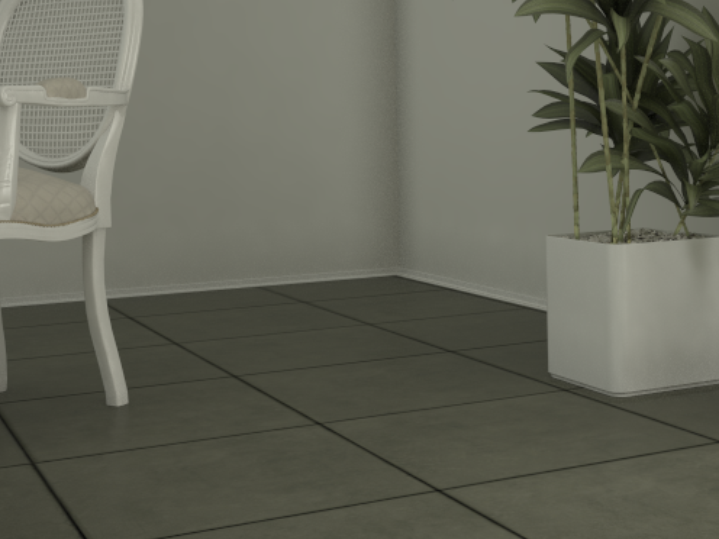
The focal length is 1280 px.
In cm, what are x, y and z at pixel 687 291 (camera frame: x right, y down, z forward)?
(77, 6, 297)

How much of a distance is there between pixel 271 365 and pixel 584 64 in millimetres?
1160

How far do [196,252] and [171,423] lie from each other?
2.31m

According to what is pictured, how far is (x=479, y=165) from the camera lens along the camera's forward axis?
473 cm

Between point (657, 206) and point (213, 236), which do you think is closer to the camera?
point (657, 206)

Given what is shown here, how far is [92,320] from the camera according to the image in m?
3.05

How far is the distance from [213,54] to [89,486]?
2.94 meters

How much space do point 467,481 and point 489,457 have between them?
0.17 meters

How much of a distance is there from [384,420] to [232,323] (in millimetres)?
1531

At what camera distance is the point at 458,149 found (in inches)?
192

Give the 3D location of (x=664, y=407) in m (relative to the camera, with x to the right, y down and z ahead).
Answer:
(0.67, 0.31, 2.81)

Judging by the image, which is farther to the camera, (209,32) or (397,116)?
(397,116)

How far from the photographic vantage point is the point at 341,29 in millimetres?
5266

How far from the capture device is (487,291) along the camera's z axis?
15.5 ft

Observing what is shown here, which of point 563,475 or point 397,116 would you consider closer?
point 563,475

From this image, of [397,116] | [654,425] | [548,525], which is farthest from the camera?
[397,116]

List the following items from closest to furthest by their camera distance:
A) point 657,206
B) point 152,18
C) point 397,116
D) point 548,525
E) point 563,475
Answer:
1. point 548,525
2. point 563,475
3. point 657,206
4. point 152,18
5. point 397,116

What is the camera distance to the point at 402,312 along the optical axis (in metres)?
4.38

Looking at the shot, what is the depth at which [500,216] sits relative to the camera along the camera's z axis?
4601 millimetres

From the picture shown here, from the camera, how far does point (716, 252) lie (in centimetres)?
299

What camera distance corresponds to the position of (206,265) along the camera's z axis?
515cm

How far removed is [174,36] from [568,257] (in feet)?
8.08

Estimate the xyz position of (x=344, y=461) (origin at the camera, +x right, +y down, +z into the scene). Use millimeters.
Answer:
(-26, 362, 2494)
